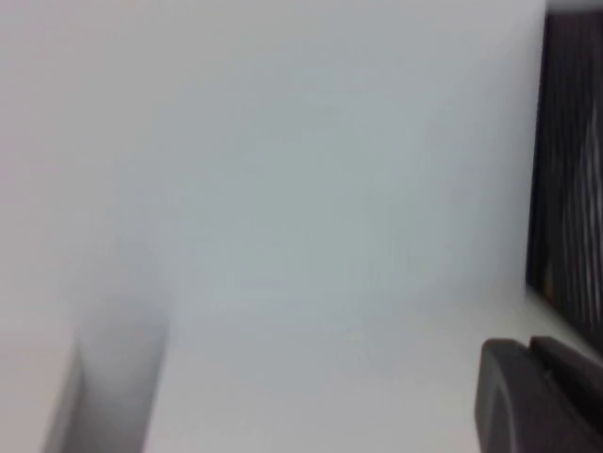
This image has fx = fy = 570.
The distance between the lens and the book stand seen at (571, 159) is 51.7 cm.
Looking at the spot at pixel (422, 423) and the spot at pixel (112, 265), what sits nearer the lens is the spot at pixel (422, 423).
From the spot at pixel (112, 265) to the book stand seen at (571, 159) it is 45.1 cm.
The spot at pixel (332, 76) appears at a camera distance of 54.4 cm.
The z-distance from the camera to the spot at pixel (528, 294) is 60.7 cm.
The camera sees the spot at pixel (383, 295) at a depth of 62.4 cm.
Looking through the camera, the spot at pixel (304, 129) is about 55.9 cm away.
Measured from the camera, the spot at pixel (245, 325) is 58.4 cm away.
